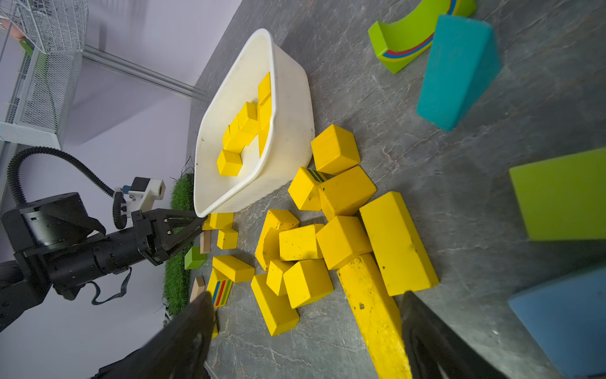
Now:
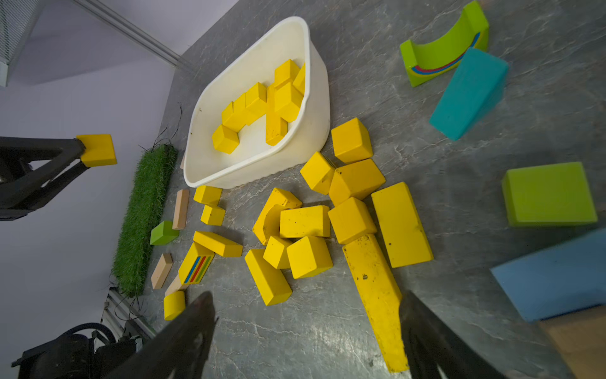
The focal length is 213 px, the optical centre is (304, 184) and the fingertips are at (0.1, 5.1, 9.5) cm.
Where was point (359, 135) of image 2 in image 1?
[337, 144]
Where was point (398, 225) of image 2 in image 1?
[390, 244]
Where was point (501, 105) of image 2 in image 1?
[503, 75]
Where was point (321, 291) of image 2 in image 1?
[326, 318]
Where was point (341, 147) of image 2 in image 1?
[321, 159]
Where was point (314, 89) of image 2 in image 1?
[285, 102]
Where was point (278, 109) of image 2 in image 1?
[264, 126]
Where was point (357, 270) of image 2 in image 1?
[353, 298]
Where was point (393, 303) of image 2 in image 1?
[394, 340]
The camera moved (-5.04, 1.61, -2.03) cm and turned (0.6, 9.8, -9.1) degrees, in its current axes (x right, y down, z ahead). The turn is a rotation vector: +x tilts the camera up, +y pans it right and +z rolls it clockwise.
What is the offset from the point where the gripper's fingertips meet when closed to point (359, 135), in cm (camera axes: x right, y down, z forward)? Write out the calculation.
Match in image 1: (337, 144)
Lens distortion: small
With the camera's turn undone = (337, 144) rotated by (-0.6, -9.8, 9.1) degrees = (306, 150)
Shift in x = 306 - 359 = -53 px
Pixels from centre = 306 - 304 = 2 px
Depth = (focal length * move right - pixels from centre * move ahead) / shift = (213 * (-5.04) - 2 * (-2.03)) / (-53) = (-1073.52 - (-4.06)) / (-53) = -1069.46 / (-53) = 20.2 cm
Right of the camera ≈ 5.2 cm
Down from the camera ≈ -4.3 cm
From the fingertips = (right, down, depth) - fingertips = (5.2, -4.3, 20.2) - (0.1, 5.1, 9.5) = (5.1, -9.4, 10.7) cm
Is that point where the fingertips would close? no
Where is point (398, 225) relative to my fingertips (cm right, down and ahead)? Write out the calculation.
Match in image 1: (390, 244)
Lens distortion: small
With the camera's turn undone = (390, 244) rotated by (-0.6, -9.8, 9.1) degrees = (340, 253)
Shift in x = 340 - 398 = -58 px
Pixels from centre = 340 - 304 = 36 px
Depth = (focal length * move right - pixels from centre * move ahead) / shift = (213 * (-5.04) - 36 * (-2.03)) / (-58) = (-1073.52 - (-73.08)) / (-58) = -1000.44 / (-58) = 17.2 cm
Right of the camera ≈ 7.7 cm
Down from the camera ≈ 3.1 cm
From the fingertips = (right, down, depth) - fingertips = (7.7, 3.1, 17.2) - (0.1, 5.1, 9.5) = (7.6, -2.0, 7.7) cm
Is that point where the fingertips would close? no
